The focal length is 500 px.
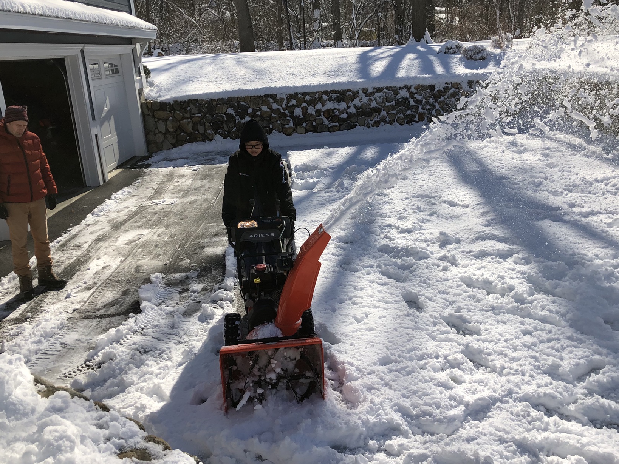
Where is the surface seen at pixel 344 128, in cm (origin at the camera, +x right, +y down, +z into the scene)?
(95, -278, 1336)

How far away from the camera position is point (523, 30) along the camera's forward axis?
84.3 feet

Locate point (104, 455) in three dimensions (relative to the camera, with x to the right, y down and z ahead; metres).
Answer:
(-1.05, 1.14, 2.53)

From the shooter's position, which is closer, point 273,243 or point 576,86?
point 273,243

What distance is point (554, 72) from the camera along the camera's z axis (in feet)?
36.0

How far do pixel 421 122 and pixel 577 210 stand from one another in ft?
26.0

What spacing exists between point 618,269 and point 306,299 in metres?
3.24

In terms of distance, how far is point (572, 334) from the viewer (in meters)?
3.83

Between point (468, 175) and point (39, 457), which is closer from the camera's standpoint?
point (39, 457)

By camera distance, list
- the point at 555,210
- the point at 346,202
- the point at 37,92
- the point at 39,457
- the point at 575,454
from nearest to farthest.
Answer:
the point at 39,457 < the point at 575,454 < the point at 555,210 < the point at 346,202 < the point at 37,92

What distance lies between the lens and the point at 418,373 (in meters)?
3.56

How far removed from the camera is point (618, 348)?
3641mm

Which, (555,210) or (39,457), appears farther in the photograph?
(555,210)

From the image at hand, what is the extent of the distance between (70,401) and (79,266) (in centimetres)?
353

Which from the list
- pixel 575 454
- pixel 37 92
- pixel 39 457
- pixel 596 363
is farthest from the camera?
pixel 37 92

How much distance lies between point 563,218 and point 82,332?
211 inches

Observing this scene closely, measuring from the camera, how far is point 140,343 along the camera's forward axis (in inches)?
169

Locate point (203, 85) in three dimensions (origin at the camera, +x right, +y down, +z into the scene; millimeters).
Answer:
(-2888, -3995, 13512)

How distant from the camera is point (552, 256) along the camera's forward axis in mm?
4980

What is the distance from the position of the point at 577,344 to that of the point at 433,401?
4.26 ft

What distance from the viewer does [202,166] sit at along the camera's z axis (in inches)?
438

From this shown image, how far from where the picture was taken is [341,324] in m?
4.24

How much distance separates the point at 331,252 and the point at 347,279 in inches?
27.3
